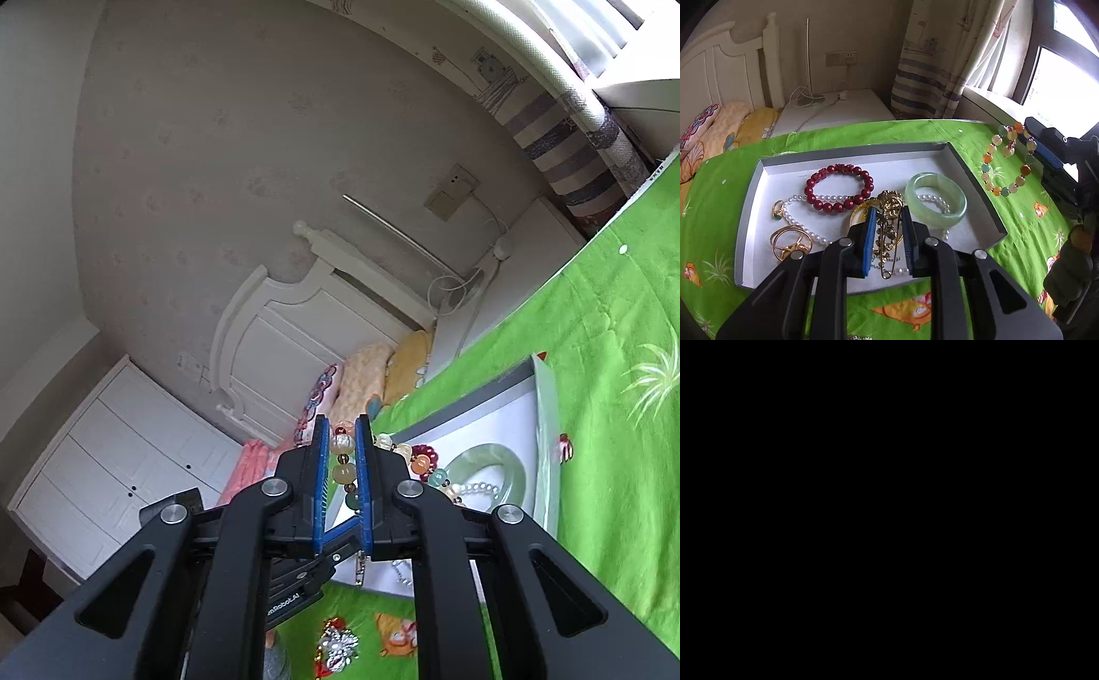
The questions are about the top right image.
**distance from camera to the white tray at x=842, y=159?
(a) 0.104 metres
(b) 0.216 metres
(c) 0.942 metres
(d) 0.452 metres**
b

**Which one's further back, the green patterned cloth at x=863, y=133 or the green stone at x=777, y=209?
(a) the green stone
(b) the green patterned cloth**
b

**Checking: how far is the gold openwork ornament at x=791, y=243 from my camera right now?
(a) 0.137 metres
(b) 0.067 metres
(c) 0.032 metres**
a

